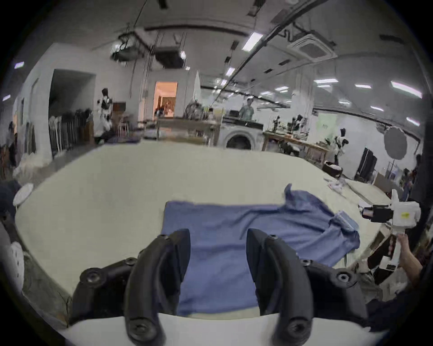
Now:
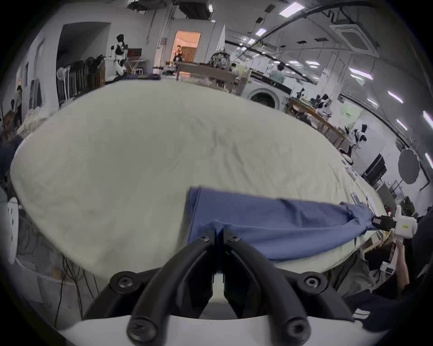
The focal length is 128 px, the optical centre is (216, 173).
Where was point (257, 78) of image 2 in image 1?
[229, 122]
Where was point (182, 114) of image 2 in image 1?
[152, 184]
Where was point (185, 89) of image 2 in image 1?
[160, 152]
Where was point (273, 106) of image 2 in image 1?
[249, 147]
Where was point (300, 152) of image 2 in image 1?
[270, 193]
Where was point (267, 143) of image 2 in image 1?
[231, 197]
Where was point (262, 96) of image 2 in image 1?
[239, 138]
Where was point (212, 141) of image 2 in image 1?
[175, 209]
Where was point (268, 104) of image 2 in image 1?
[244, 146]
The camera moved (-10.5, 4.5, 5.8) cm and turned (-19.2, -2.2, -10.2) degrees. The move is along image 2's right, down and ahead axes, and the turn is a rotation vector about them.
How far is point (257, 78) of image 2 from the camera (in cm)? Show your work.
Same point in image 1: (229, 122)
Lens distortion: too large to triangulate
Estimated depth ≈ 118.7 cm
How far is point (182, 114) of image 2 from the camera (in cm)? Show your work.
Same point in image 1: (152, 184)
Lens distortion: too large to triangulate
Estimated depth ≈ 38.6 cm
